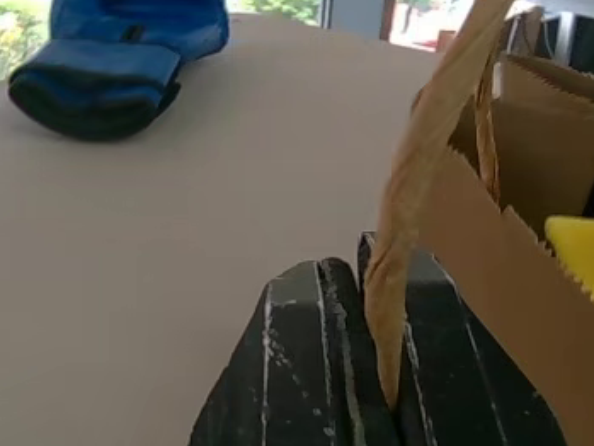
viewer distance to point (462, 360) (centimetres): 6.5
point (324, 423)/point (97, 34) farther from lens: point (97, 34)
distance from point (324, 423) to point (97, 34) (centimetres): 58.6
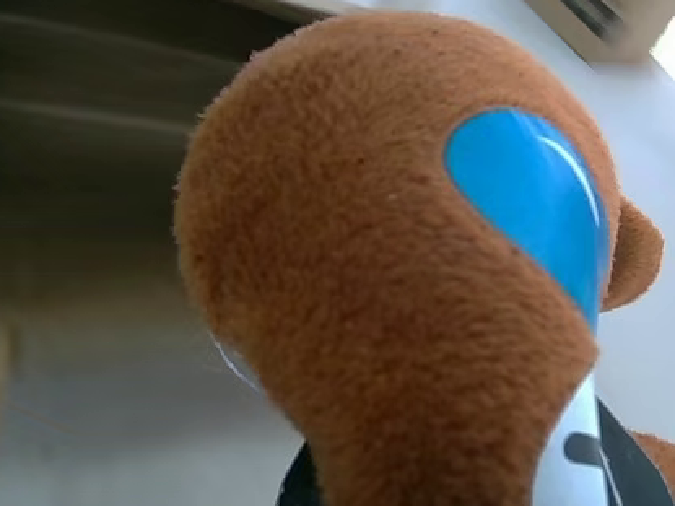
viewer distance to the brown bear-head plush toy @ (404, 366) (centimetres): 5.1
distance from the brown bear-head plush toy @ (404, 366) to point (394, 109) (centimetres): 2.5
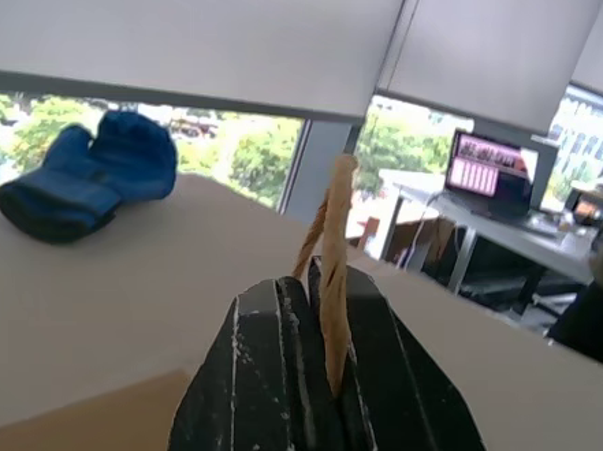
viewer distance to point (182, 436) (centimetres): 5.9
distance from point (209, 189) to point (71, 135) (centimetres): 28.2
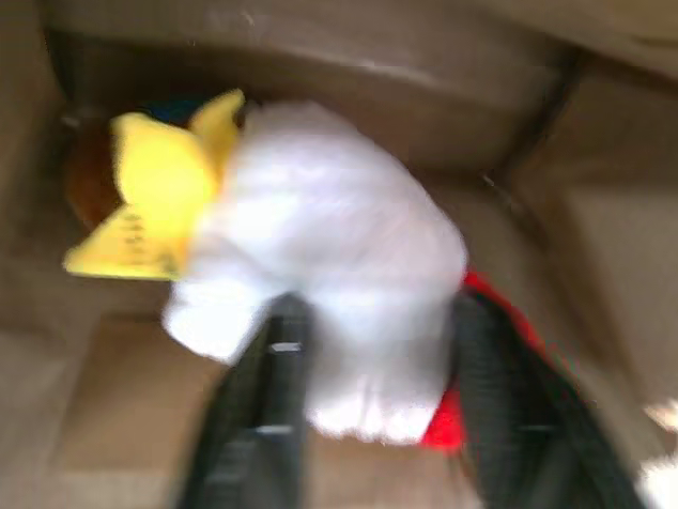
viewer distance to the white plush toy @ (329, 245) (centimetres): 9.3
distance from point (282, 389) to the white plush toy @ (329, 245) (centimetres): 3.4
